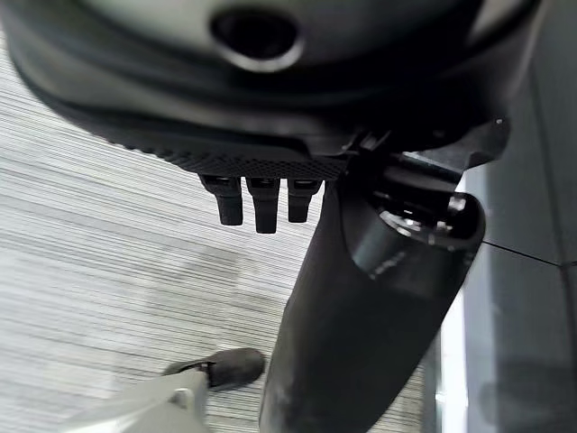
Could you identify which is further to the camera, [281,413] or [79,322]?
[79,322]

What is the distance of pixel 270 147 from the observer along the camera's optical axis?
0.06m

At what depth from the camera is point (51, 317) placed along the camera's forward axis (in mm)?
506

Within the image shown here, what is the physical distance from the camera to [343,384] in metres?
0.08

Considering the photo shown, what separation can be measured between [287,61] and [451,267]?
55 millimetres

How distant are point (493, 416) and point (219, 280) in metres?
0.58

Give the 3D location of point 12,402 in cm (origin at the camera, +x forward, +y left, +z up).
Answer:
(46.1, 50.8, -30.9)

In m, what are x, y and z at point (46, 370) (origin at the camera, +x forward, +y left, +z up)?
(0.482, 0.456, -0.257)

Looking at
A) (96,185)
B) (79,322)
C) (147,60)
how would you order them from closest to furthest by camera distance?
(147,60)
(79,322)
(96,185)

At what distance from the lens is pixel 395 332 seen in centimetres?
7.1

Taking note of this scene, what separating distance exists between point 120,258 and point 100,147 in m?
0.27

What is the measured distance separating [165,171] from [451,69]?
68.9 cm

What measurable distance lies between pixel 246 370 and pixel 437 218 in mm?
519

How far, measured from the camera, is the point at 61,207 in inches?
22.31

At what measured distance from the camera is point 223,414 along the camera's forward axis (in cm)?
52.7

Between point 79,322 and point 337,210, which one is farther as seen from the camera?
point 79,322

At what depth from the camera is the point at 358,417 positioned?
0.284 ft

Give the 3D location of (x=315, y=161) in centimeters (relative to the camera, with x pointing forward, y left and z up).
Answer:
(7.1, -0.4, 1.7)

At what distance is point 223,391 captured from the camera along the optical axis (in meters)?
0.53

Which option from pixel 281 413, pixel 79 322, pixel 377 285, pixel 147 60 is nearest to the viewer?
pixel 147 60

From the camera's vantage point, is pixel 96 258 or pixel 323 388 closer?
pixel 323 388

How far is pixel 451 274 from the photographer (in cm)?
6.3

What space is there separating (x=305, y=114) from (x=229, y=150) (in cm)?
2.3
